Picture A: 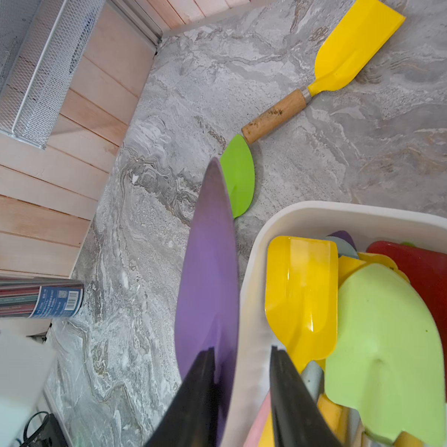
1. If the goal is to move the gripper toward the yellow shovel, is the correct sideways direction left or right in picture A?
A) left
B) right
B
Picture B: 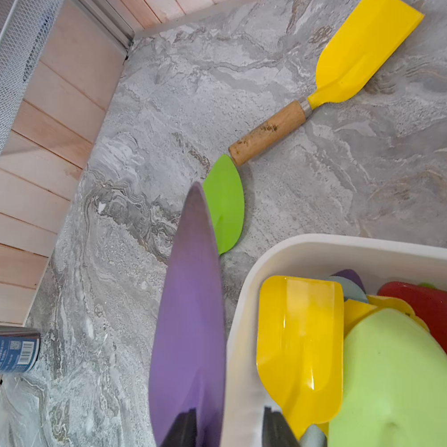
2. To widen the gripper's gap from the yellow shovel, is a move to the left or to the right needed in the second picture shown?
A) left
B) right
A
